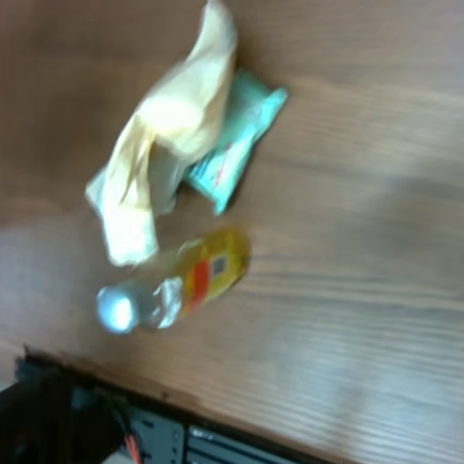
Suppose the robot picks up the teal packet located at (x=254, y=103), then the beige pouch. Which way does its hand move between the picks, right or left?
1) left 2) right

1

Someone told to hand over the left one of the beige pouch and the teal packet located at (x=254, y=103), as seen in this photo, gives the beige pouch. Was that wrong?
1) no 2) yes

1

